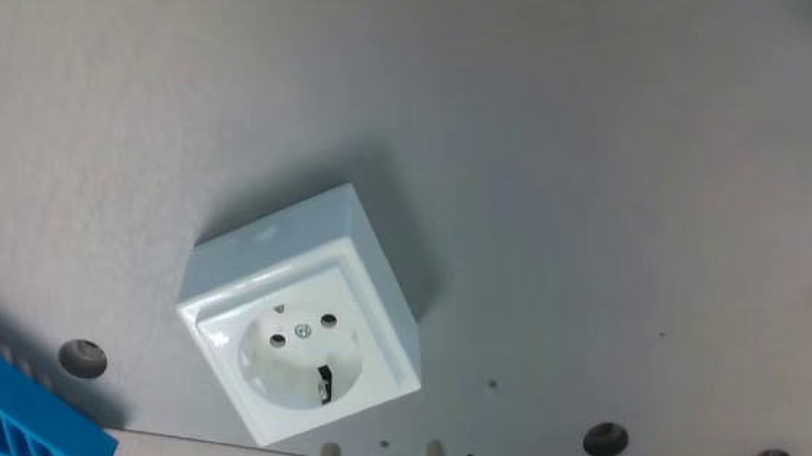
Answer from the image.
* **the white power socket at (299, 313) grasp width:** 72 mm
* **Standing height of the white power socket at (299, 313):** 52 mm
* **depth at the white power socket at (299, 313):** 294 mm
